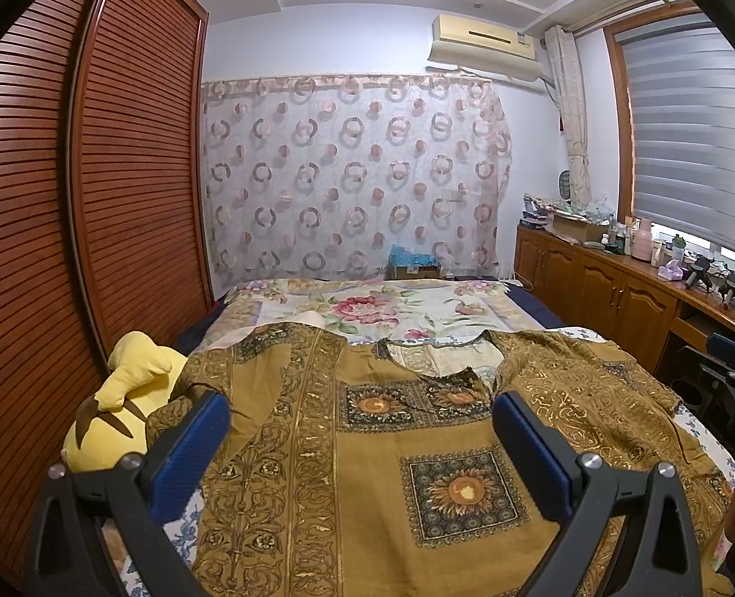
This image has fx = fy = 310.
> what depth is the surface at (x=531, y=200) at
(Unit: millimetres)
2069
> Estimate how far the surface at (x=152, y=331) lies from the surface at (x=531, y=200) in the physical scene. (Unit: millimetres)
2448
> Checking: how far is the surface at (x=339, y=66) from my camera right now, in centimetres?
173.0
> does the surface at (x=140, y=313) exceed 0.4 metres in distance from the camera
Yes
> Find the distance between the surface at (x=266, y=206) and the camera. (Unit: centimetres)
204.1
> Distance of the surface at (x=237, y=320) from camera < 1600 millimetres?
Yes
